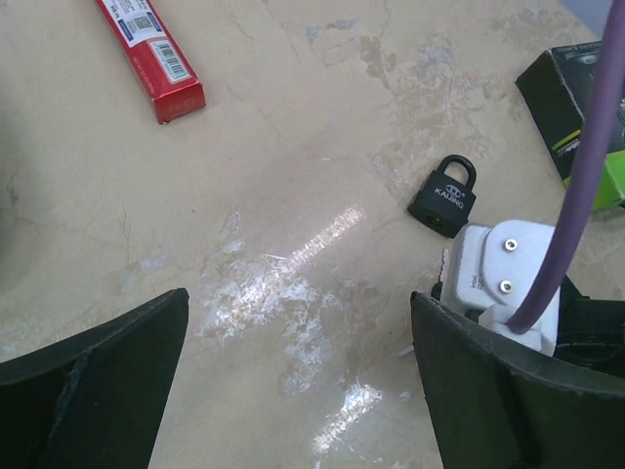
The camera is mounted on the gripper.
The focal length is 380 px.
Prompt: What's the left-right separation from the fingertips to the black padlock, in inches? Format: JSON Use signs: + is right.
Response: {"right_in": 5.1}

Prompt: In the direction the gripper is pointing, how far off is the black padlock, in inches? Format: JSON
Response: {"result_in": 7.4}

